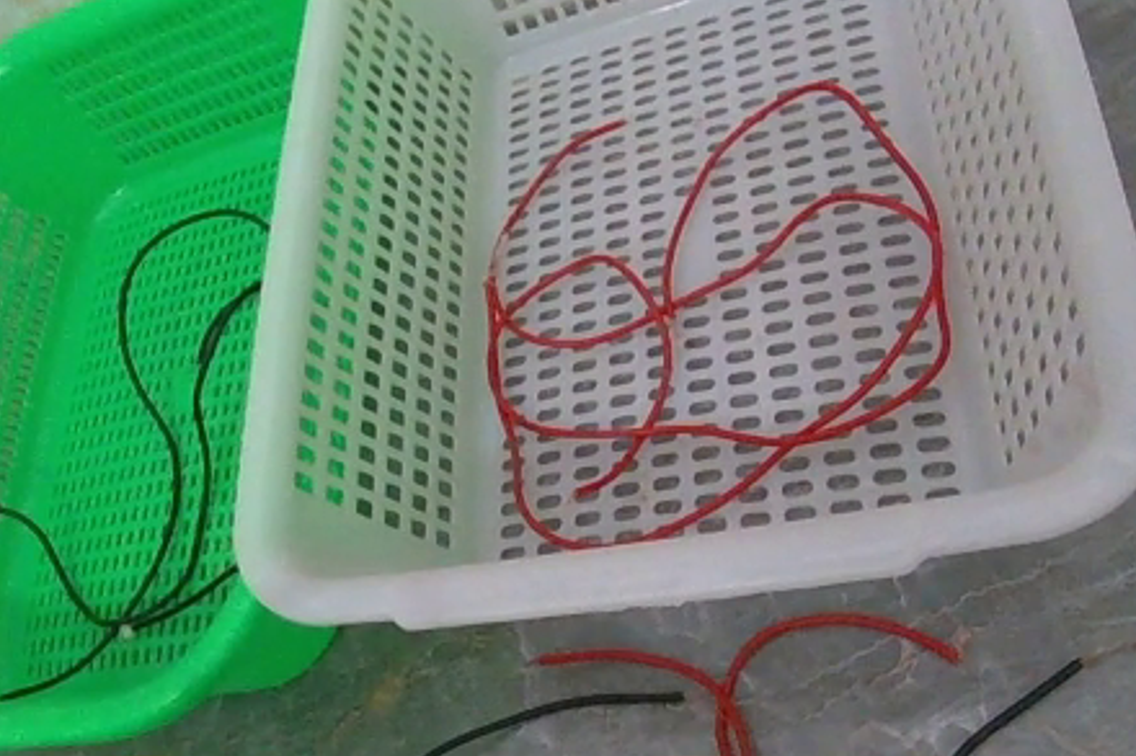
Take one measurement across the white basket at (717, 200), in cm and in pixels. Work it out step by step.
Physical span ≈ 26.7 cm
Endpoints: (273, 245), (1110, 162)
Span in pixels = √((1110 − 273)² + (245 − 162)²) = 841 px
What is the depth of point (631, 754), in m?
0.350
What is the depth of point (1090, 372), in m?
0.244
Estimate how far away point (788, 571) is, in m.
0.247
